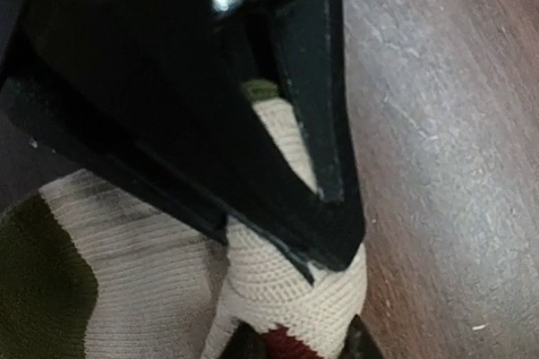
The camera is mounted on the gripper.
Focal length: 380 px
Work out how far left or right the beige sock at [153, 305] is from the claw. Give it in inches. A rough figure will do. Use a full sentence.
Seen from the wrist camera, the beige sock at [153, 305] is offset from the fingertips by 2 in to the left.
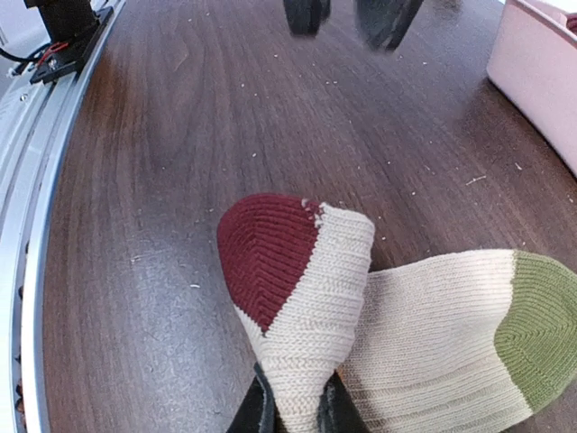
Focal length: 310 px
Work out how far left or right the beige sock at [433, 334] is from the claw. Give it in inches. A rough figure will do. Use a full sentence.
Seen from the wrist camera, the beige sock at [433, 334] is offset from the fingertips by 2 in to the right.
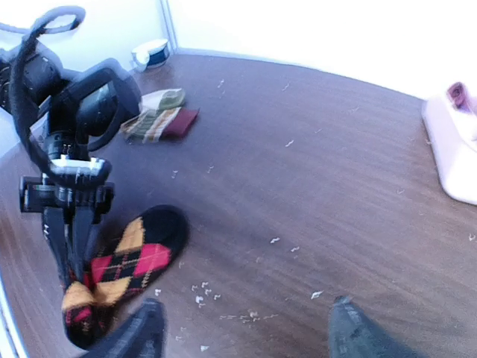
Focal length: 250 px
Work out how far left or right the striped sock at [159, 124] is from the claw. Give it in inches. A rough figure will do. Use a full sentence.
Seen from the wrist camera, the striped sock at [159, 124] is offset from the fingertips by 6 in to the left.
